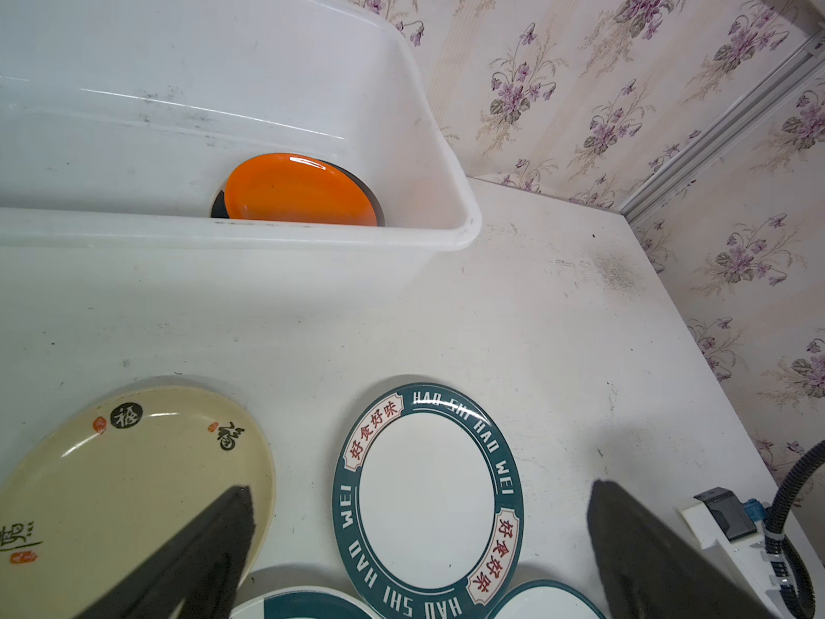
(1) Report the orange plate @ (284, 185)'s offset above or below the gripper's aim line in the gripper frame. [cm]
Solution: up: 2.6
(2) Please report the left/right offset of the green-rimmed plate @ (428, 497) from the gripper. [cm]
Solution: right: 0.4
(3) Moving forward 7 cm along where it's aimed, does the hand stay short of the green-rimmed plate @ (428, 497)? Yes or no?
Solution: Yes.
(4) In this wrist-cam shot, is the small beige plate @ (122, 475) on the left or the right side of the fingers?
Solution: left
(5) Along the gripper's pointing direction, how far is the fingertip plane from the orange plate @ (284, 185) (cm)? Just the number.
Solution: 33.3
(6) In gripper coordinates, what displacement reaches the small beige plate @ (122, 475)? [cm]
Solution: left: 20.3; down: 11.3; forward: 9.7
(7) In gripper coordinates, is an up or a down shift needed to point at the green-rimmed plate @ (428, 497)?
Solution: down
